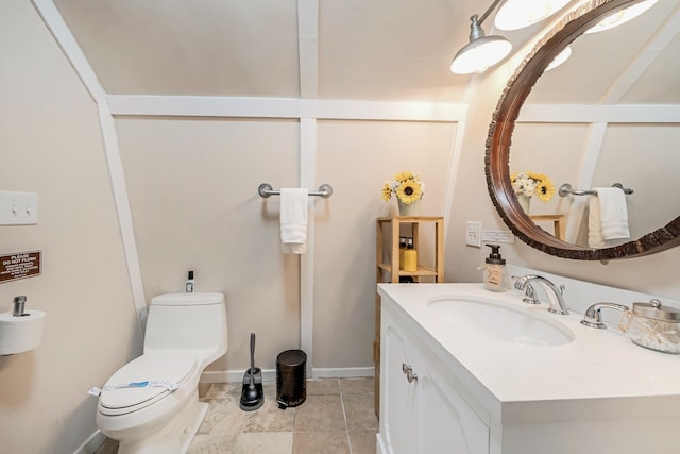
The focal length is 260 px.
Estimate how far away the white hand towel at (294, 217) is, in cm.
143.8
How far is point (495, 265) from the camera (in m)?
1.043
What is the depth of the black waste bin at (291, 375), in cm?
143.8
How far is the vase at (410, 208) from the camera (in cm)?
131.2
